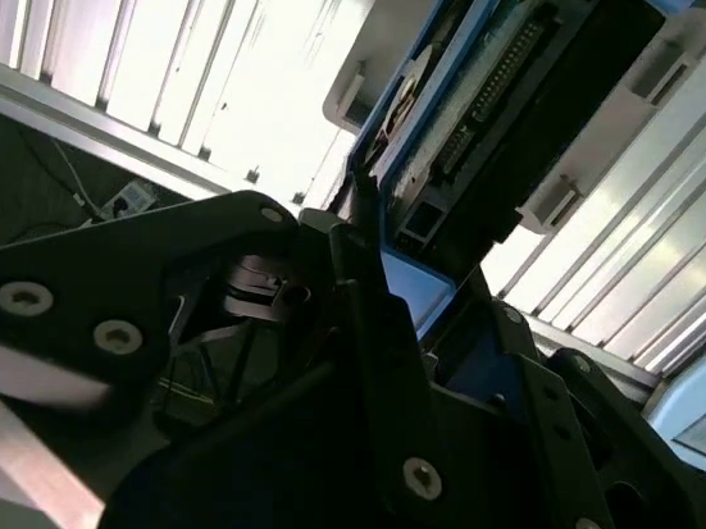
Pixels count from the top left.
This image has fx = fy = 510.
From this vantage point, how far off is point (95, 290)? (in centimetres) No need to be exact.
7

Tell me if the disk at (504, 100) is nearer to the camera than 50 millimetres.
No.

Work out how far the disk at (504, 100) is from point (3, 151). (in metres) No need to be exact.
1.49

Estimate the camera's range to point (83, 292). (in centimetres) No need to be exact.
7

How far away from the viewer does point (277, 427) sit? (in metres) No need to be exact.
0.07

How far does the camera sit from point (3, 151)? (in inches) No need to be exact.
50

